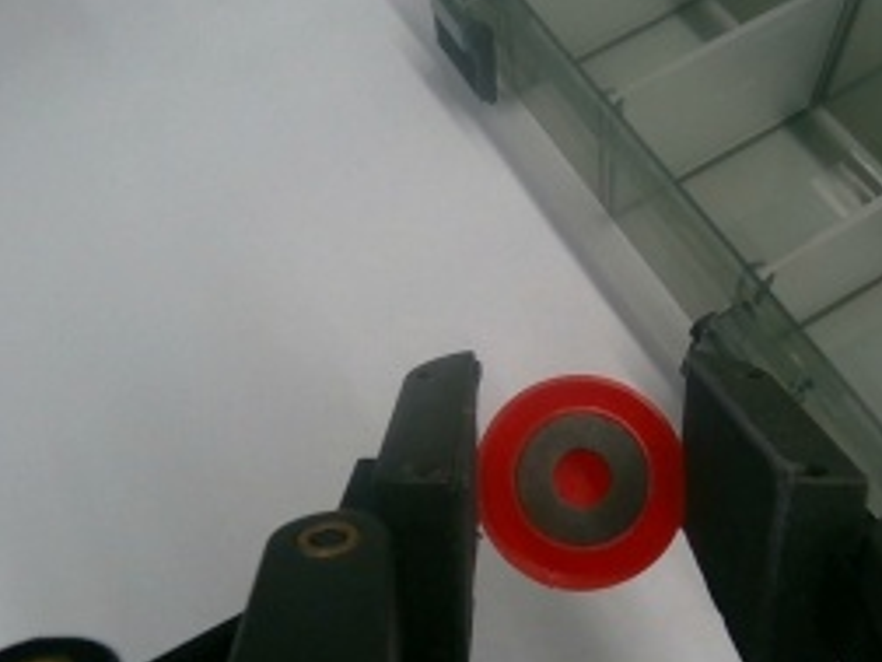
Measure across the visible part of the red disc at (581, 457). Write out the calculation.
Physical size ≈ 2.5 cm
Opposite edges: (581, 376), (581, 590)
Size in pixels = 590 - 376 = 214 px
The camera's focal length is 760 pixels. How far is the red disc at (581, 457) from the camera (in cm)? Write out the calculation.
Depth = focal length · physical size / size in pixels = 760 · 2.5 / 214 = 8.9 cm
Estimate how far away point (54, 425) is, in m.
0.18
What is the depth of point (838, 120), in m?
0.19
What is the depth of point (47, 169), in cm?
21.6
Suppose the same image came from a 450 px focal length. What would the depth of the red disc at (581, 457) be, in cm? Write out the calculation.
Depth = focal length · physical size / size in pixels = 450 · 2.5 / 214 = 5.3 cm
